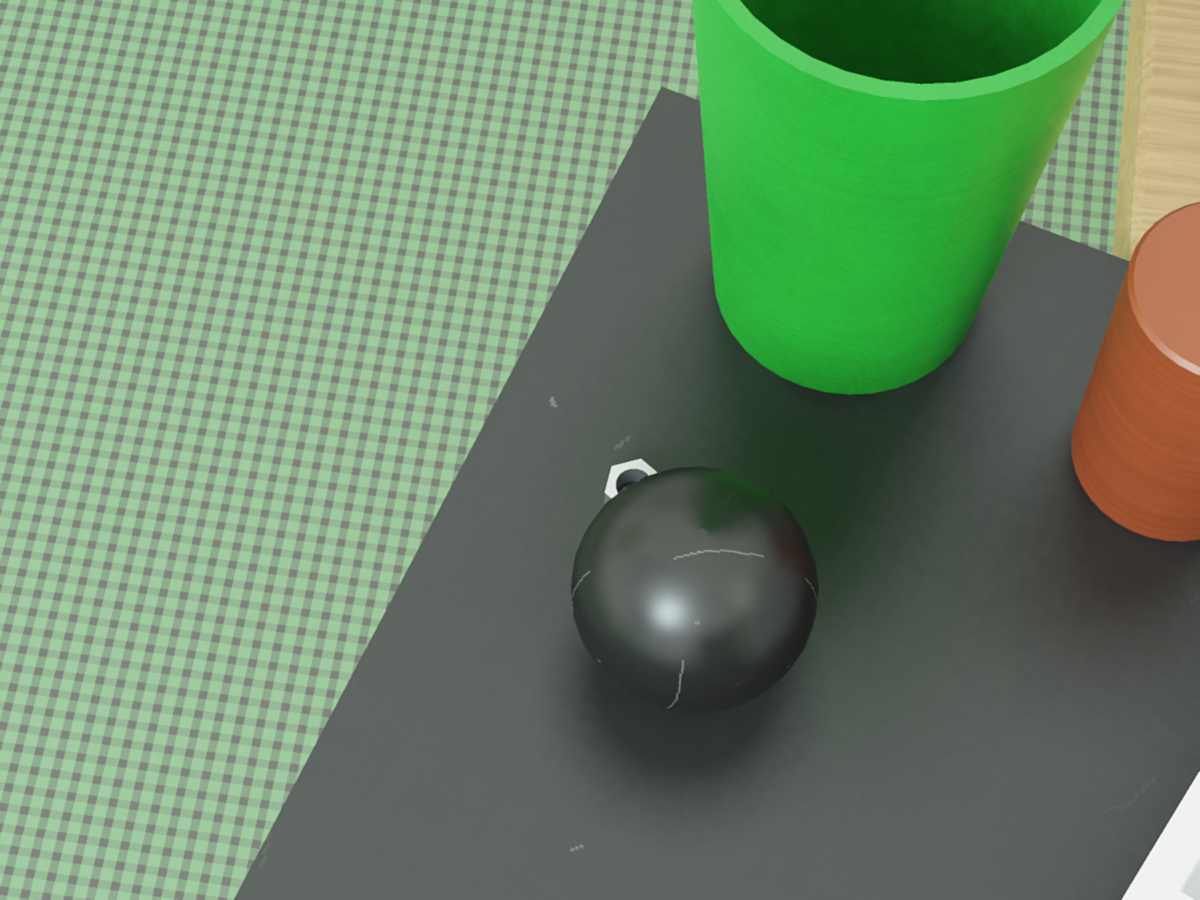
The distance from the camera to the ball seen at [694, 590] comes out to 49 cm.
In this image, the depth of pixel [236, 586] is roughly 120 cm.
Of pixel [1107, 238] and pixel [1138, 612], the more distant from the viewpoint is pixel [1107, 238].
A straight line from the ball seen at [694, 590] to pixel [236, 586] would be 73 cm long.
